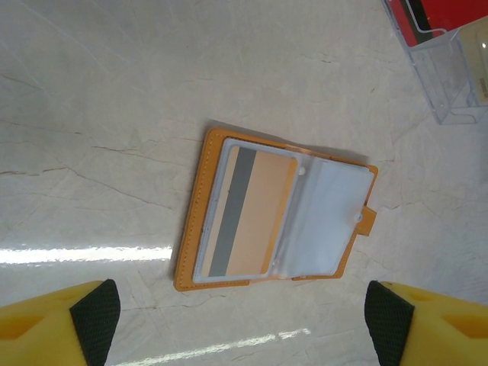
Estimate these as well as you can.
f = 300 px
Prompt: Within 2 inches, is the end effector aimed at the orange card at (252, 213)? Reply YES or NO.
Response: YES

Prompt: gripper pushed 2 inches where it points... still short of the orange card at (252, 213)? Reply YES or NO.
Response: YES

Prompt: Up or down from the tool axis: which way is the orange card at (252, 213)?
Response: down

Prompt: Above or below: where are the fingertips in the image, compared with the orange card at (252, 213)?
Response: below

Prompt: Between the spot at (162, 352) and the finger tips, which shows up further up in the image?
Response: the finger tips

